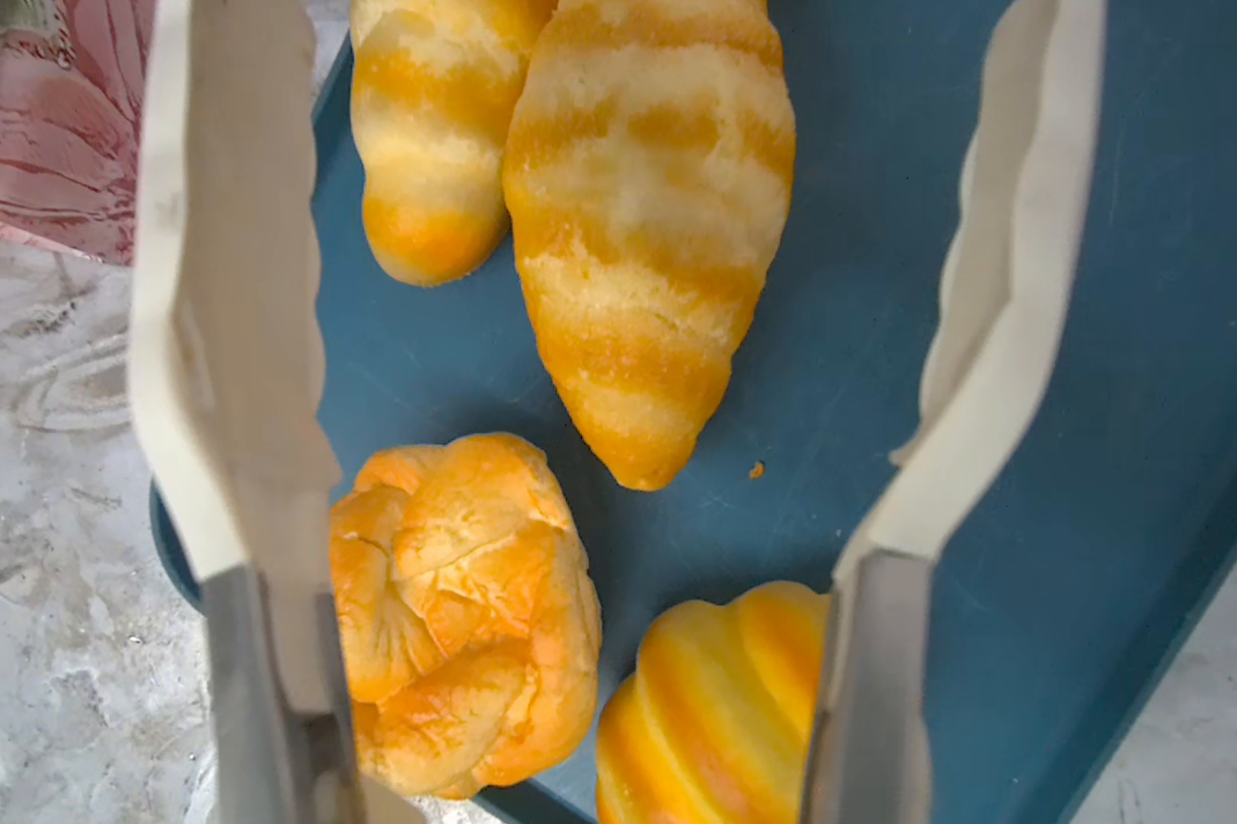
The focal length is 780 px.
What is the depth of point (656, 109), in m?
0.165
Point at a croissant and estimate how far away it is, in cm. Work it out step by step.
Pixel: (654, 123)
Endpoints: (517, 107), (789, 195)
Apparent size = √((789 - 517)² + (195 - 107)²) = 286 px
True size ≈ 6.5 cm
Distance = focal length · true size / apparent size = 780 · 6.5 / 286 = 17.7 cm
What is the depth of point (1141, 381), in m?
0.205
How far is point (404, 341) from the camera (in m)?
0.235
